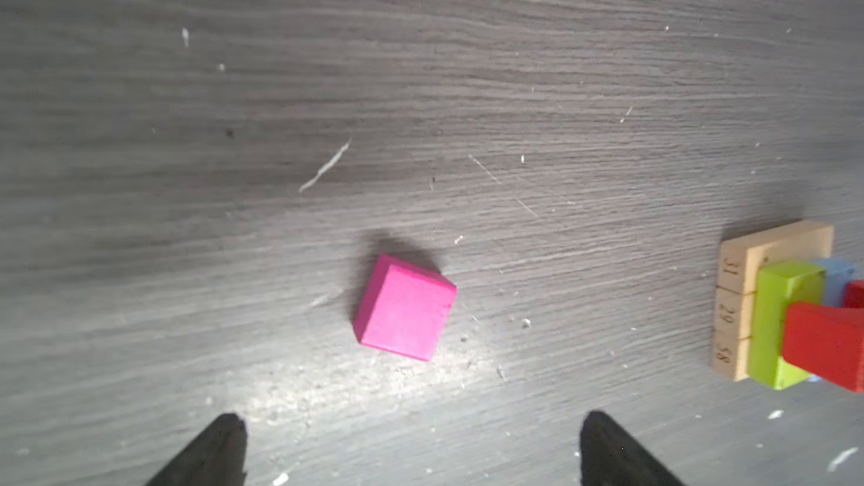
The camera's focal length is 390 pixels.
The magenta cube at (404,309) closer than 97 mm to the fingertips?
Yes.
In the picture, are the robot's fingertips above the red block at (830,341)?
No.
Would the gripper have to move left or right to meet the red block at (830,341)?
right
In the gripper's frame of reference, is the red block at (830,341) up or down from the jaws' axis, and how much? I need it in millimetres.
down: 46
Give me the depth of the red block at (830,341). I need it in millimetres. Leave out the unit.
184
